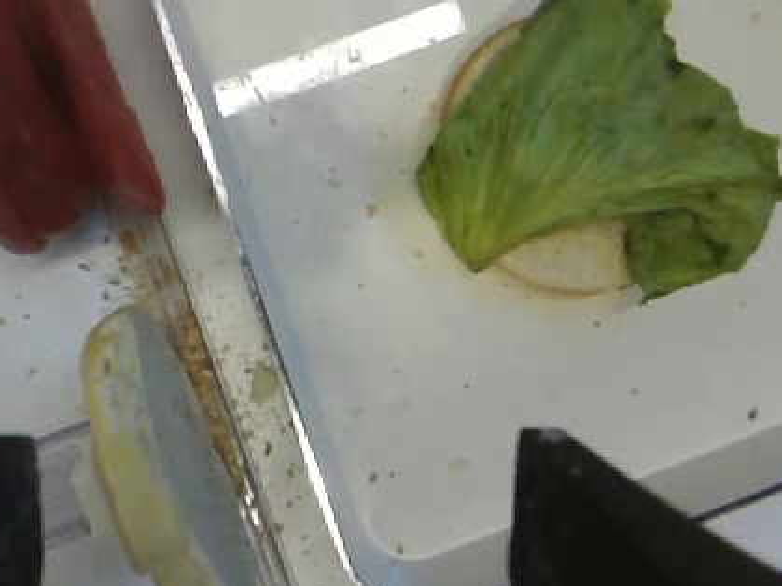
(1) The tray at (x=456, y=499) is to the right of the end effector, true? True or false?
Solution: True
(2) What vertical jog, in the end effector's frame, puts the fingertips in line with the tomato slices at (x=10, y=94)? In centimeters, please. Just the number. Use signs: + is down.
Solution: -3.0
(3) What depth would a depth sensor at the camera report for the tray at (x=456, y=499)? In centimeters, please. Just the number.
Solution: 30.4
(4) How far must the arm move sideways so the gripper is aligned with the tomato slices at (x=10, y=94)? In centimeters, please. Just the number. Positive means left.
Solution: +6.7
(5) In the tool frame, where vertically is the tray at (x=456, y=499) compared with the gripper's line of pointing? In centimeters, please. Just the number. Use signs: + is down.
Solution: +10.7
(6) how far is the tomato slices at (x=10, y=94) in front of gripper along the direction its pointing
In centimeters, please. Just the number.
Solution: 13.5
